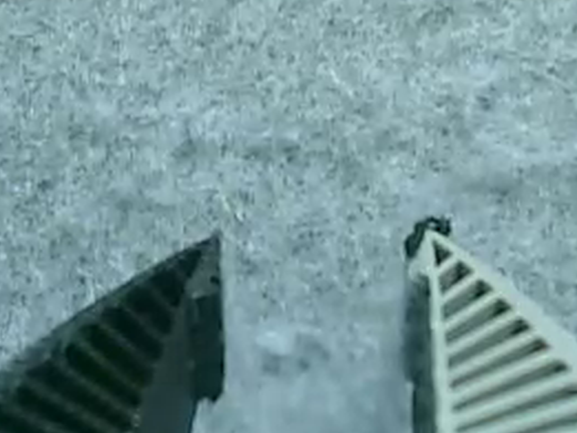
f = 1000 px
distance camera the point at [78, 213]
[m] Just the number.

0.180

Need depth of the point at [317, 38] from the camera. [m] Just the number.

0.182

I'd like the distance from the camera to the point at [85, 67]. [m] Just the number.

0.189

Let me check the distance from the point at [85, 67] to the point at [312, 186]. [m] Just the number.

0.051

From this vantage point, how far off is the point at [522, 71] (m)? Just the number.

0.173

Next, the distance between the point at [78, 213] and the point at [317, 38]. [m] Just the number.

0.054

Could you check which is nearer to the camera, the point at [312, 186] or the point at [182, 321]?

point at [182, 321]

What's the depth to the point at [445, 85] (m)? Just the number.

0.175

